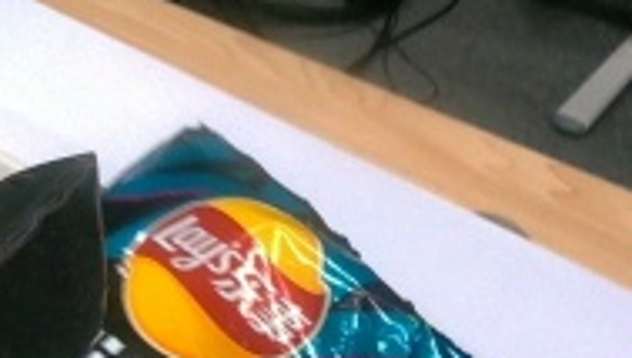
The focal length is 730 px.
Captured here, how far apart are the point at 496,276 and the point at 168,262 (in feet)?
0.56

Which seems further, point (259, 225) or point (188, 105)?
point (188, 105)

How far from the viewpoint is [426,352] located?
18.7cm

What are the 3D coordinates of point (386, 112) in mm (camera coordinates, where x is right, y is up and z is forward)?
(43, 41, 448)

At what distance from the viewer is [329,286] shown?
0.654 feet

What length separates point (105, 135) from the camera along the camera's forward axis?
1.318ft

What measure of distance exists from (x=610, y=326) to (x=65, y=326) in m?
0.27

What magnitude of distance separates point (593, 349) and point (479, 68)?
1316 millimetres

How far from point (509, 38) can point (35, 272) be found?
167.2 centimetres

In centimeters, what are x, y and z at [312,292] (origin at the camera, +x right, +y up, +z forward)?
(-0.1, -3.1, 19.9)

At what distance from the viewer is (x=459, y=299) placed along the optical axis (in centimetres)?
31.7

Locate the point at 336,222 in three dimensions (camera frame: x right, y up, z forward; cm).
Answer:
(1.0, -2.1, 35.0)

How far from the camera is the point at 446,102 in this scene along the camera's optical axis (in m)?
1.46

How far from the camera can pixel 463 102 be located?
146.0 centimetres

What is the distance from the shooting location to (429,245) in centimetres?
34.0

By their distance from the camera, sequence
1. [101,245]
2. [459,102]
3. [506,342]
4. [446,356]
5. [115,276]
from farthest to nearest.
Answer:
[459,102] > [506,342] > [115,276] > [446,356] > [101,245]

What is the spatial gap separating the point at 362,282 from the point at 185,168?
8.6 cm

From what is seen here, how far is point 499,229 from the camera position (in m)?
0.35

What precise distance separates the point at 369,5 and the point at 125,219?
1572mm

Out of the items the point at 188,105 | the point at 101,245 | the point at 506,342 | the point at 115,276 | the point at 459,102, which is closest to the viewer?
the point at 101,245

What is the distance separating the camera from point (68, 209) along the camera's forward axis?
8.3 centimetres

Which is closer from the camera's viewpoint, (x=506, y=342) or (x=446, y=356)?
(x=446, y=356)
